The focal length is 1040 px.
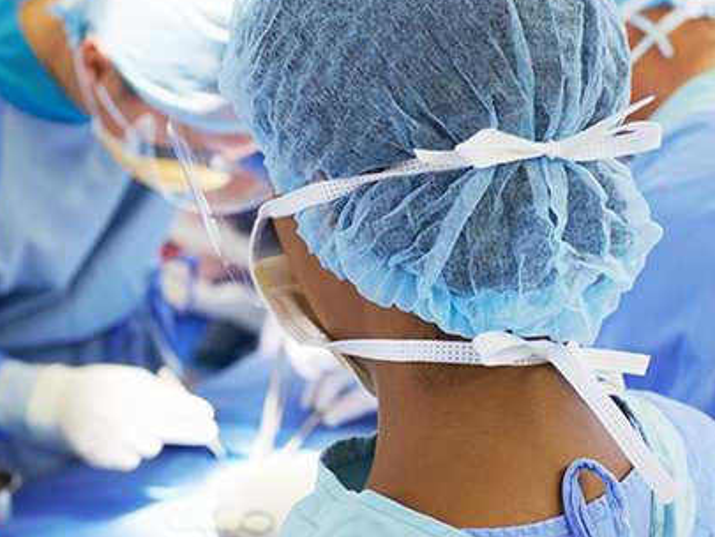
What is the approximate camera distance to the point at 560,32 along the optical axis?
73 cm

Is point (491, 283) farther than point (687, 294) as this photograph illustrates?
No

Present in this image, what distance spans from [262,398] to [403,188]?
3.43ft

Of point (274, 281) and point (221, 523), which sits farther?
point (221, 523)

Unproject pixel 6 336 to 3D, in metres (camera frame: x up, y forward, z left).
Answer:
(-0.13, 1.89, 0.65)

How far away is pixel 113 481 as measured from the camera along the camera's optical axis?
1.62 metres

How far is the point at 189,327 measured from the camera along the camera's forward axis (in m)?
2.36

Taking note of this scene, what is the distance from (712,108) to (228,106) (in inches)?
22.6

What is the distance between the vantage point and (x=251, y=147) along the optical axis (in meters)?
1.27

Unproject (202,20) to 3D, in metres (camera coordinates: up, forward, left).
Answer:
(0.31, 1.31, 0.20)

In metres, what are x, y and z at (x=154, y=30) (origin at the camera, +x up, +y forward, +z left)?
(0.32, 1.39, 0.27)

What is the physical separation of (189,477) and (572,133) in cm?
98

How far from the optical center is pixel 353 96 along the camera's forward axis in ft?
2.38

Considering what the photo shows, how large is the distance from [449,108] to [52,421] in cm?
119

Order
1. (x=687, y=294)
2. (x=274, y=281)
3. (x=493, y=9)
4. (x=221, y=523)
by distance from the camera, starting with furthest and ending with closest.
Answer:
(x=221, y=523), (x=687, y=294), (x=274, y=281), (x=493, y=9)

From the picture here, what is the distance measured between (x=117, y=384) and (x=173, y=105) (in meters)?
0.55

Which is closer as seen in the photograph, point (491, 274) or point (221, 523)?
point (491, 274)

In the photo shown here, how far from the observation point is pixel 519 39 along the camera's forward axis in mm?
712

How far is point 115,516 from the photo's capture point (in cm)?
148

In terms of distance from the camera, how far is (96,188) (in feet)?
6.06

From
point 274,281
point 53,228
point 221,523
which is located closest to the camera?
point 274,281

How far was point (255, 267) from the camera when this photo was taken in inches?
35.3

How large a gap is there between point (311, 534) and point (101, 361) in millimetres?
1336
